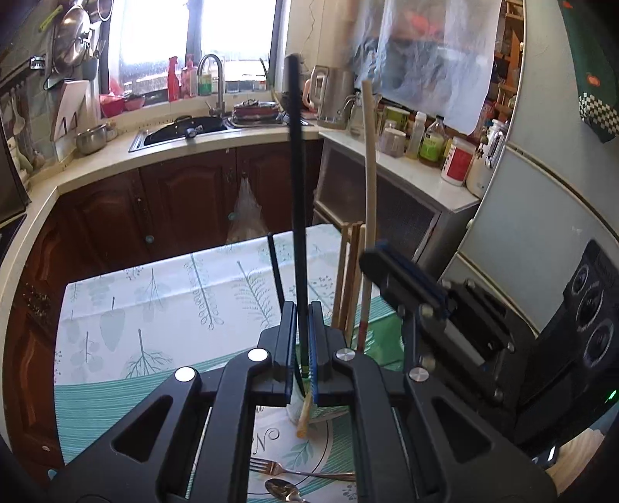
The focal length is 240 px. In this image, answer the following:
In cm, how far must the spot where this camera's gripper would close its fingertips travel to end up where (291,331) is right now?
3.2

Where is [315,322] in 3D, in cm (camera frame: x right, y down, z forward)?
(0.6, 3.6, 10.3)

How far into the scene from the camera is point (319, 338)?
0.092 m

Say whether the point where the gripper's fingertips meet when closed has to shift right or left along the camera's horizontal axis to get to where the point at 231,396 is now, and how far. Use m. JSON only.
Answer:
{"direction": "left", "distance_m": 0.022}

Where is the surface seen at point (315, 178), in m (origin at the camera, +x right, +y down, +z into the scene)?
(0.053, -0.283, 1.013)

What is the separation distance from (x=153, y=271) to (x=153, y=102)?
1.074 m

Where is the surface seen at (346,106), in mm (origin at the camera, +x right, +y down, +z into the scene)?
(176, -549, 833)

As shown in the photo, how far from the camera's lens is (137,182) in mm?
634

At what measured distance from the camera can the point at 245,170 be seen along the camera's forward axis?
0.842 metres

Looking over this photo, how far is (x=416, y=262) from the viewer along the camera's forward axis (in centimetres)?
63.7

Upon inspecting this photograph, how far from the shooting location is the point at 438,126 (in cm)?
65.1

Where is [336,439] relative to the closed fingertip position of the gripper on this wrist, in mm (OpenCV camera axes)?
(44, 229, 104)

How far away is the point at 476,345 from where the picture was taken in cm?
9.5

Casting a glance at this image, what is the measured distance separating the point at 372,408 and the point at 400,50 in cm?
116.4

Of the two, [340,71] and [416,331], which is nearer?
[416,331]

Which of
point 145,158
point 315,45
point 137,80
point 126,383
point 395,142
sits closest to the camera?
point 126,383

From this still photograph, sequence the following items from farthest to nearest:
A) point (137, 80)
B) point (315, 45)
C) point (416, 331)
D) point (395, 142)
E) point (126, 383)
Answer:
1. point (315, 45)
2. point (137, 80)
3. point (395, 142)
4. point (126, 383)
5. point (416, 331)

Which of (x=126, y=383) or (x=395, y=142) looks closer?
(x=126, y=383)

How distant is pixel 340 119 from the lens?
90.5 centimetres

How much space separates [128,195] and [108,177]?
0.102 meters

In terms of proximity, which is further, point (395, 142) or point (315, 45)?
point (315, 45)

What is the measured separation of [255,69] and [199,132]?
2.131ft

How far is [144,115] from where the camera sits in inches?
34.50

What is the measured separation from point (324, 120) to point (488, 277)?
33.78 inches

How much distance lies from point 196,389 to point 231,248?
1.479ft

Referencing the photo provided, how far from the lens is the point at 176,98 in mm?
943

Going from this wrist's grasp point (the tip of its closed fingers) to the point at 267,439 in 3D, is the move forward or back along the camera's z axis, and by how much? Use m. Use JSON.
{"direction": "forward", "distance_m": 0.098}
